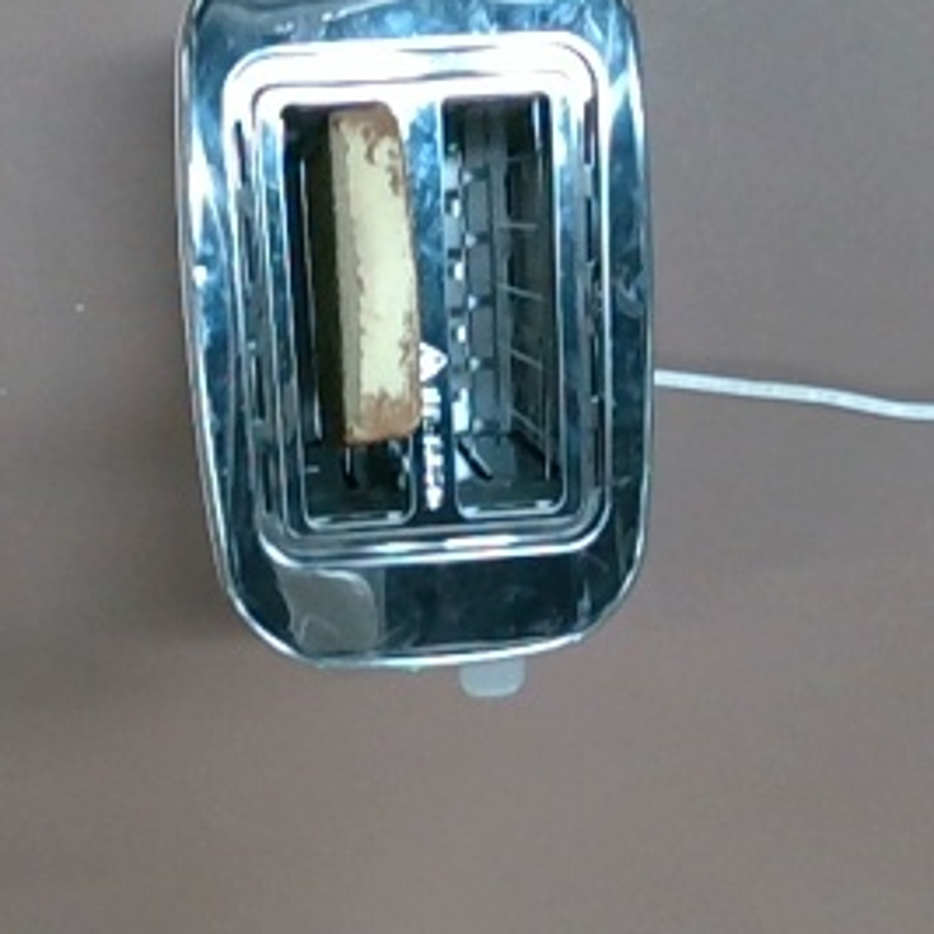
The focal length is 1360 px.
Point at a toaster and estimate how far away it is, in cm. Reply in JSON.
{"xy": [411, 348], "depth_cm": 40.6}
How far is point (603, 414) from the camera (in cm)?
46.0
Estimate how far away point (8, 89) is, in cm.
59.3
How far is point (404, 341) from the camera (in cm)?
40.4
